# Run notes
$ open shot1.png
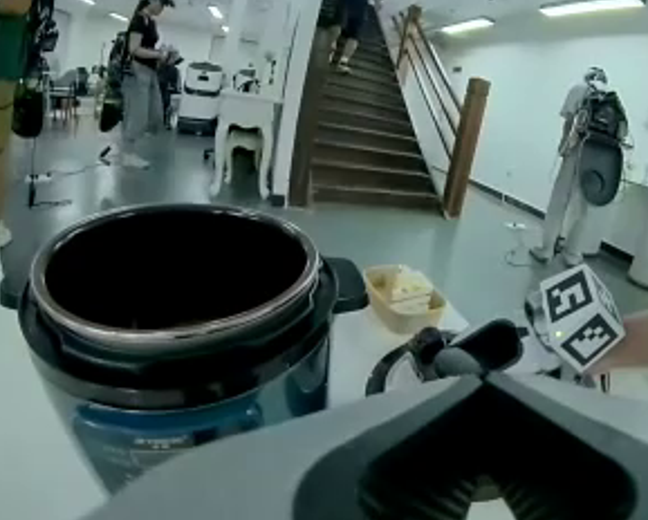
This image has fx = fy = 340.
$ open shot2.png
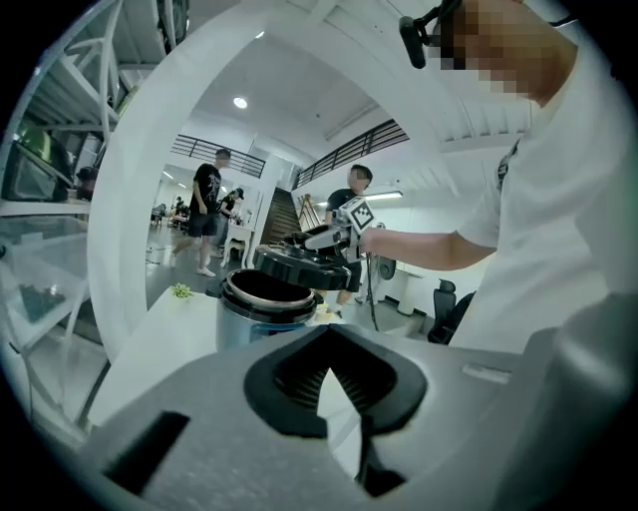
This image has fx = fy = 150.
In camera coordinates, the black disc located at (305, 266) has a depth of twenty-eight centimetres.
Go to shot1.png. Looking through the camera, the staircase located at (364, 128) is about three hundred forty centimetres away.
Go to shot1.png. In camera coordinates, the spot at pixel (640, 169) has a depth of one hundred ninety-six centimetres.
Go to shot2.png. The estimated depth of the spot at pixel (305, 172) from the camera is five hundred seventy-two centimetres.
